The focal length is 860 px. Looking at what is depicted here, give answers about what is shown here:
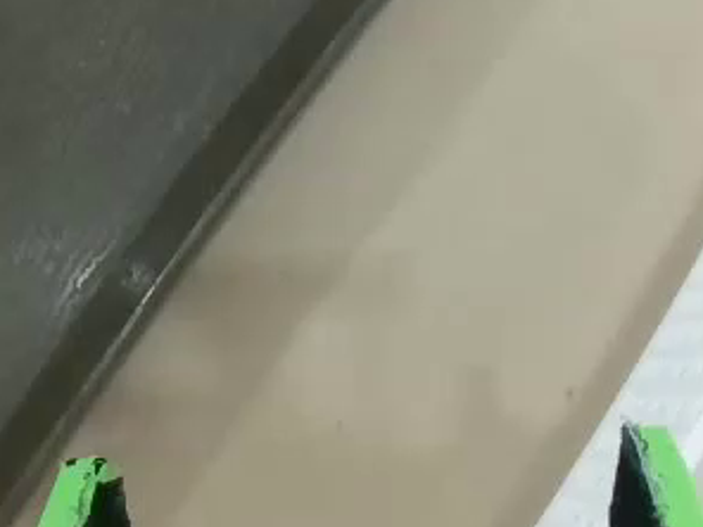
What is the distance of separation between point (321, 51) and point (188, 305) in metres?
0.083

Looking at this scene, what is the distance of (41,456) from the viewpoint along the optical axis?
232 millimetres

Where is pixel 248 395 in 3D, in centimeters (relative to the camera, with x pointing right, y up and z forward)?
(-2.9, -3.7, 24.2)

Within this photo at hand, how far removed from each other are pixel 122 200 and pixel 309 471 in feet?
0.308

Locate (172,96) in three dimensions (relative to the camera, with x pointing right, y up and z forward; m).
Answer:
(-0.052, 0.048, 0.242)

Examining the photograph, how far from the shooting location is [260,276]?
0.806 ft

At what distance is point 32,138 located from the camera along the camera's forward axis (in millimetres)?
236

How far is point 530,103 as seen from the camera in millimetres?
261

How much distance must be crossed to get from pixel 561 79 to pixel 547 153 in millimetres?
25

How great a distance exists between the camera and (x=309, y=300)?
0.810 ft

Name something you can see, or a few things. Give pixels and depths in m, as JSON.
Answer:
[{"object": "counter", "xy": [497, 226], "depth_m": 0.257}]

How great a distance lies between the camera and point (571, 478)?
25.2 cm

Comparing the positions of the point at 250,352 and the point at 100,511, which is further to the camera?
the point at 250,352

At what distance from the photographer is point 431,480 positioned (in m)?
0.248

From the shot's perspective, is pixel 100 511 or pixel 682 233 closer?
pixel 100 511

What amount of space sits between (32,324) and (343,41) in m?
0.122

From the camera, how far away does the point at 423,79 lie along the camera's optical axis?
257mm
